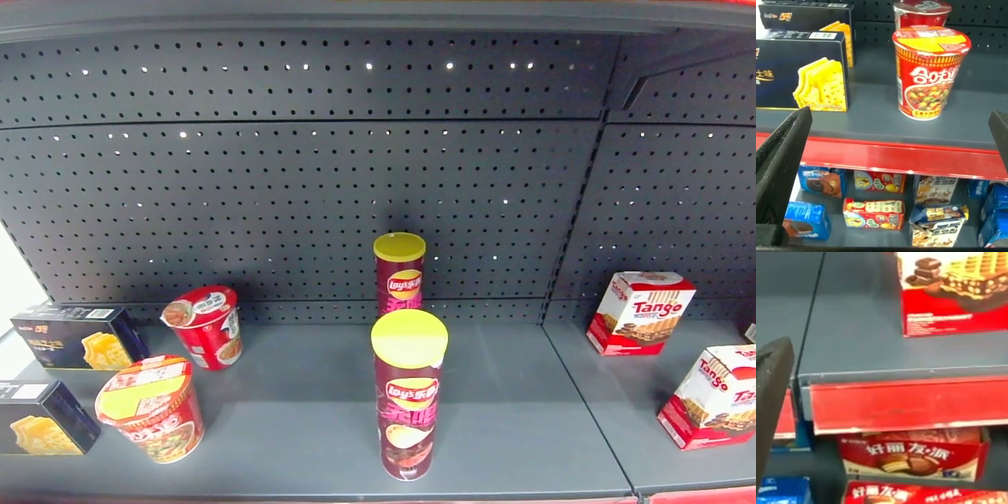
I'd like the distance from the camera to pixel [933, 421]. 29.3 centimeters
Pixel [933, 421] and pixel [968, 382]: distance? 4.1 centimeters
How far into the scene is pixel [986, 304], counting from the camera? 30.0 centimeters
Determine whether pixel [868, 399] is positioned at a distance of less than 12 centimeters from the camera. nope
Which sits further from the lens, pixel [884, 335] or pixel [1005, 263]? pixel [884, 335]
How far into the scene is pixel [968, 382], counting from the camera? 28.6 centimeters
